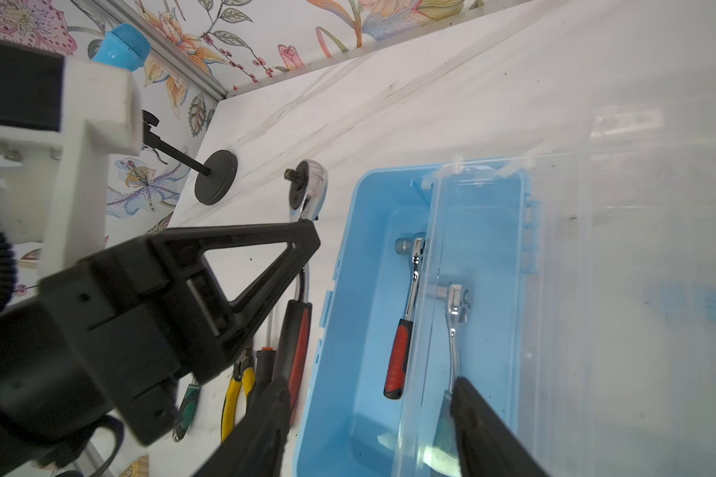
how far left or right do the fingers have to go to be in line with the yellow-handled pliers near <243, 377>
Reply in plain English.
15.4 cm to the left, approximately.
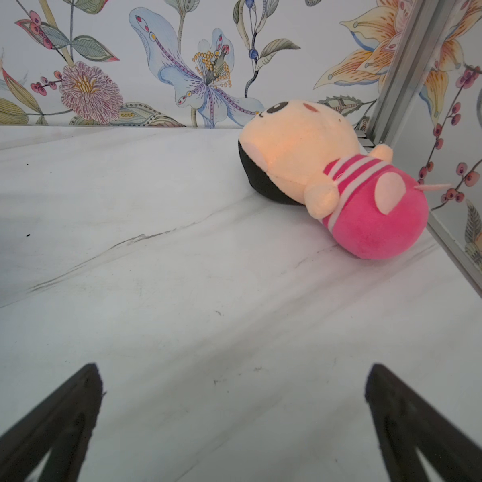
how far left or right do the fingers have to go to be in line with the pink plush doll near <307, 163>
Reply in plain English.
6.8 cm to the right, approximately.
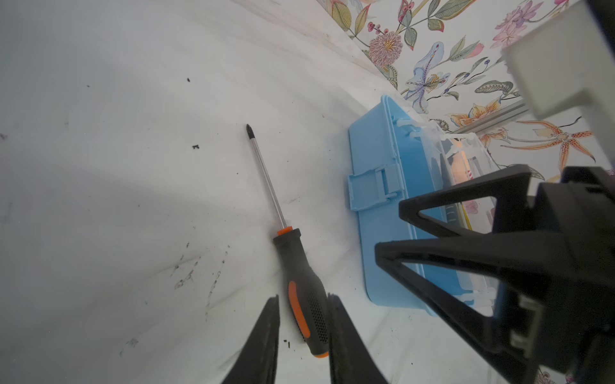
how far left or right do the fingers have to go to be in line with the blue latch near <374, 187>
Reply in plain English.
9.1 cm to the right, approximately.
